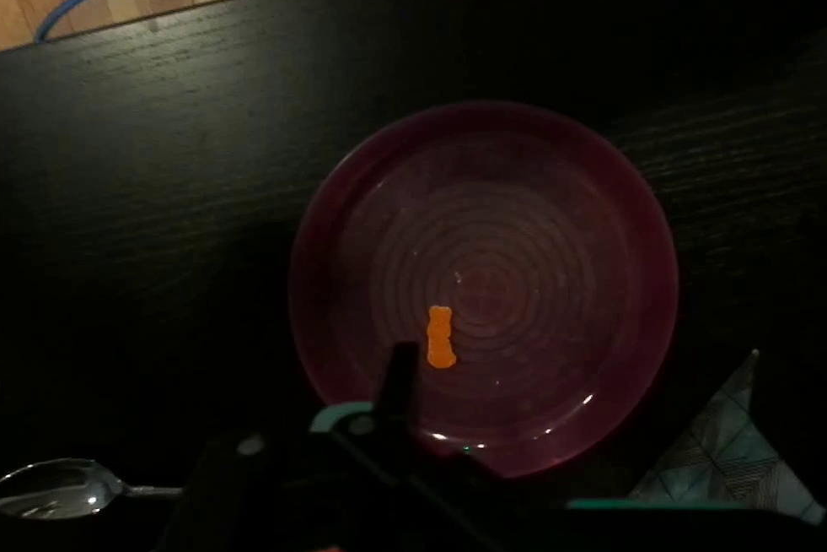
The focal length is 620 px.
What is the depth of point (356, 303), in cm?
31.0
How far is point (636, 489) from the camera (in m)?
0.331
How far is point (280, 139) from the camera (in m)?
0.292
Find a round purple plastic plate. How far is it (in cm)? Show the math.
Pixel: (643, 274)
Edges: (310, 201), (665, 355)
Apparent size = √((665 − 310)² + (355 − 201)²) = 387 px
Physical size ≈ 18.3 cm
Distance = focal length × physical size ÷ apparent size = 620 × 18.3 ÷ 387 = 29.3 cm
